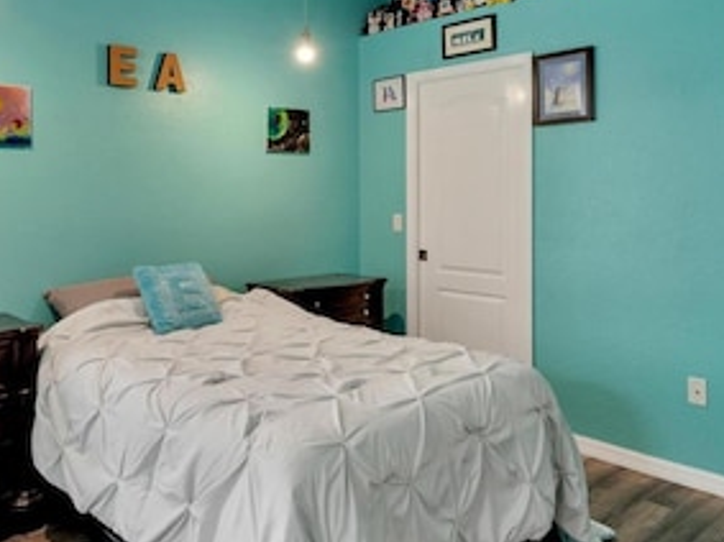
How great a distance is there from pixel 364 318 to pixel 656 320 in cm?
160

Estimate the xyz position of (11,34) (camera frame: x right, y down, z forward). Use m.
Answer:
(-1.63, -1.10, 2.73)

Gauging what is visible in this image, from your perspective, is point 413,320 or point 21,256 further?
point 413,320

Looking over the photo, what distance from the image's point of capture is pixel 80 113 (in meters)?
3.02

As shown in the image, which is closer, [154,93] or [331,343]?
[331,343]

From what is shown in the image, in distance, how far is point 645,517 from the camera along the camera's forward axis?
9.70ft

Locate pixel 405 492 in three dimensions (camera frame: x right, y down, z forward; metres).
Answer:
(0.11, 0.60, 1.92)

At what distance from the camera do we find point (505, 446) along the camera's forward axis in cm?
229

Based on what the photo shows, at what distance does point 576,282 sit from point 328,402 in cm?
201

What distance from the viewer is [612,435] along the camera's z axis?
3.53 meters

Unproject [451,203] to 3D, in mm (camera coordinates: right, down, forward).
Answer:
(530, -445, 4049)

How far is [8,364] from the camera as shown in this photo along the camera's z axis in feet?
8.16

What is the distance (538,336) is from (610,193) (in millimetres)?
877

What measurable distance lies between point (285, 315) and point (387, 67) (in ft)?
6.63

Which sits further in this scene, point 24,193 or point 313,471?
point 24,193

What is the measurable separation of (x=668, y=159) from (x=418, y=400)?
74.8 inches

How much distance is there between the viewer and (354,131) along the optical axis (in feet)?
14.6

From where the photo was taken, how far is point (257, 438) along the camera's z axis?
5.91ft

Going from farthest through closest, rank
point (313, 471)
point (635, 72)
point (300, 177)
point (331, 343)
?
point (300, 177), point (635, 72), point (331, 343), point (313, 471)

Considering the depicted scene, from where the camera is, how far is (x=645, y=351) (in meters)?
3.34

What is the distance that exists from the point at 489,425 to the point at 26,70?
8.24ft

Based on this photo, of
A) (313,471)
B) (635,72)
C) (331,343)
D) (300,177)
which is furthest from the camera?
(300,177)

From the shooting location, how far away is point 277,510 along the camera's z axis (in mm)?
1684
